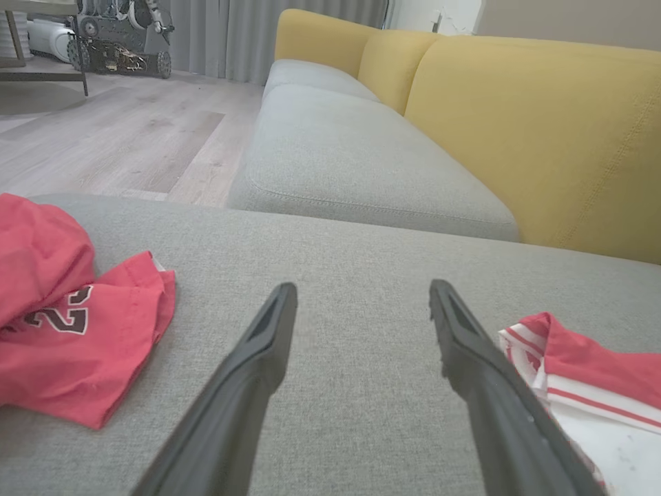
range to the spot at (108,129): 1.60 metres.
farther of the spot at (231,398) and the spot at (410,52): The spot at (410,52).
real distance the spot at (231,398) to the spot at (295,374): 0.15 metres.
